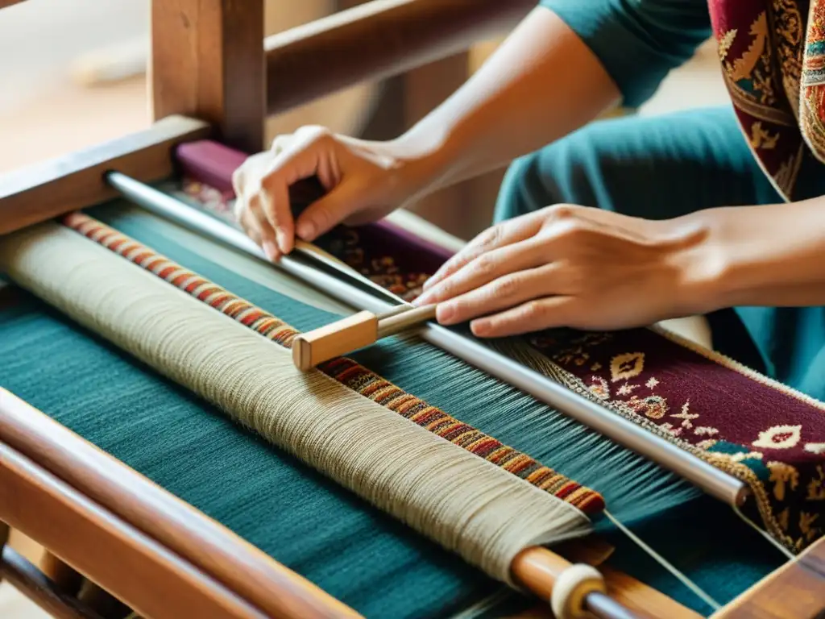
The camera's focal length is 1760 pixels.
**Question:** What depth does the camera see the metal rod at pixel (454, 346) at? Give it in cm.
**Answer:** Approximately 113.9cm.

